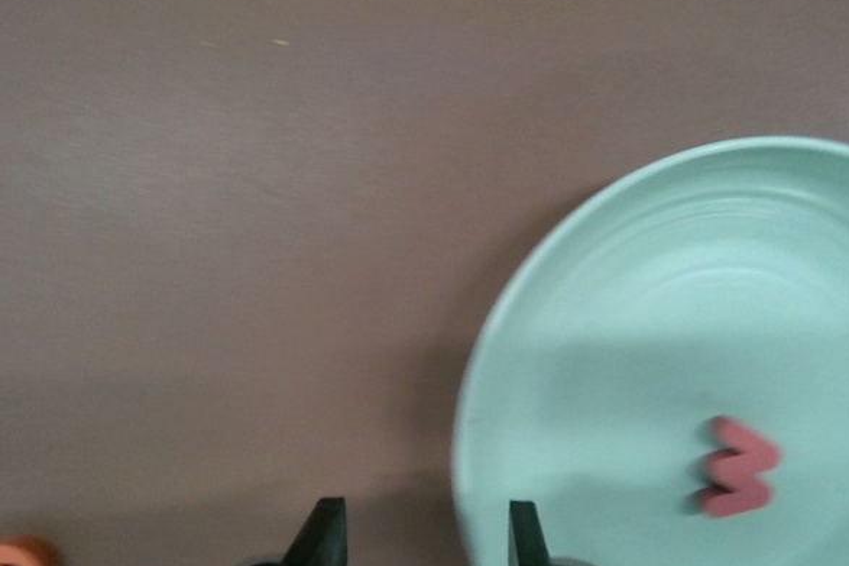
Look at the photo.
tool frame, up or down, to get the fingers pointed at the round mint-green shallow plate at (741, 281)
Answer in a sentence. You'd move up.
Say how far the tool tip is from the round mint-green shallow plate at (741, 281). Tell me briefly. My estimate: 136 mm.
